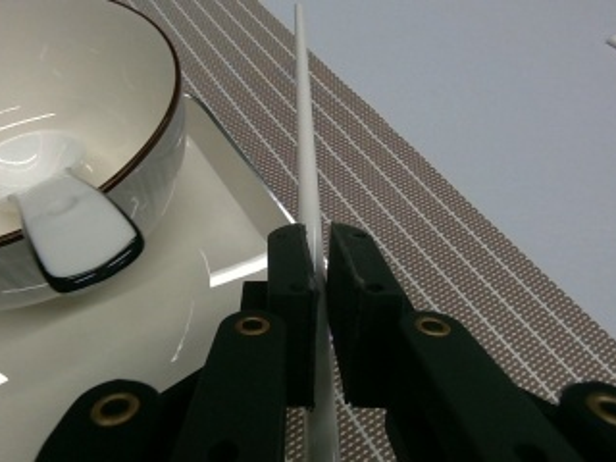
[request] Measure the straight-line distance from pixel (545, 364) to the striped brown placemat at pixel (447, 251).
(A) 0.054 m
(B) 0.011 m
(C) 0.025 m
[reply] A
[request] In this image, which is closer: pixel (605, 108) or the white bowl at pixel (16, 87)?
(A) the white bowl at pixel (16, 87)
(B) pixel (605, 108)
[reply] A
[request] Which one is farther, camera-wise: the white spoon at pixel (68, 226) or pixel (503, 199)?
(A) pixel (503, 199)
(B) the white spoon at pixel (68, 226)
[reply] A
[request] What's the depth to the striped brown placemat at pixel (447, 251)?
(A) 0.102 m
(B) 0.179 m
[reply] B
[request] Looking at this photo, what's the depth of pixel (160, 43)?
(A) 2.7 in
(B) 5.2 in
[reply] B
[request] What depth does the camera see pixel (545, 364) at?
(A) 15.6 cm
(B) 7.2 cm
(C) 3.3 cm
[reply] A
